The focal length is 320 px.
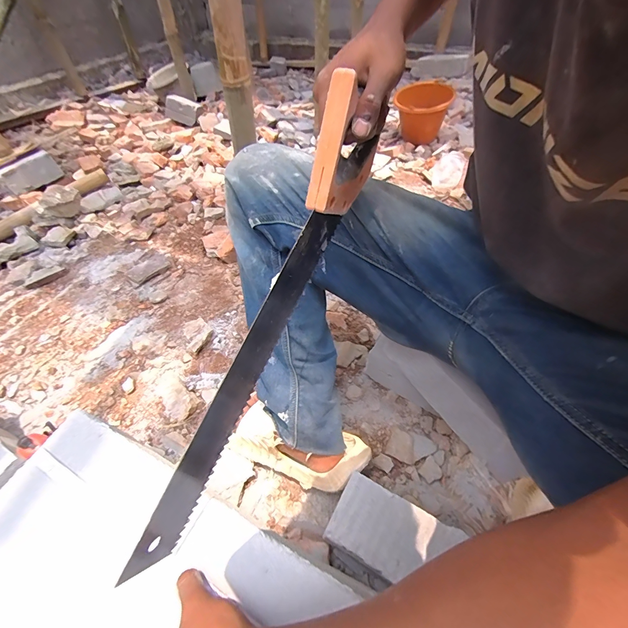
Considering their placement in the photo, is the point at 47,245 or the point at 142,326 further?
the point at 47,245

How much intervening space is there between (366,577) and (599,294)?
477 mm

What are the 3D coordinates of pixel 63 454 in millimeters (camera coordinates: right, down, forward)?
(-294, 165, 377)

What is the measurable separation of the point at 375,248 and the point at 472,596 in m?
0.322

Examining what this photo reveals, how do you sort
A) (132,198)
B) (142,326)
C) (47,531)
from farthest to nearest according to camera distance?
(132,198) > (142,326) > (47,531)

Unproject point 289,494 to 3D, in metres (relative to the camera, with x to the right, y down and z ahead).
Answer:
(-0.041, 0.296, 0.527)

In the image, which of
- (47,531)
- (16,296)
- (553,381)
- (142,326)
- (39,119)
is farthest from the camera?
(39,119)

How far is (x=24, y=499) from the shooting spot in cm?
35.7

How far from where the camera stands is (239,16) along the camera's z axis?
56.3cm

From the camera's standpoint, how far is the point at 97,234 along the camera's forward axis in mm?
1056

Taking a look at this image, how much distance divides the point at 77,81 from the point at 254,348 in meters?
2.682

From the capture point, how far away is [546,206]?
0.741ft

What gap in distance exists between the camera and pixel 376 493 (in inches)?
17.51

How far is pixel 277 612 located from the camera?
0.277 metres

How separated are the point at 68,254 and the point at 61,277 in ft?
0.395

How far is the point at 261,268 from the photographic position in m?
0.459

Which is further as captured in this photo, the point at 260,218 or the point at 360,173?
the point at 260,218

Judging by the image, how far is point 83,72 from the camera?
193.8 centimetres

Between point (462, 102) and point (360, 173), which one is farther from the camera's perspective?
point (462, 102)

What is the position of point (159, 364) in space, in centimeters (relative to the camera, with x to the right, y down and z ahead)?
(-32.9, 10.7, 68.3)

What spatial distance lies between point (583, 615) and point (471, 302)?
9.79 inches

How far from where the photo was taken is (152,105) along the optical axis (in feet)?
6.868

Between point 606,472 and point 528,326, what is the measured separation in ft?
0.395
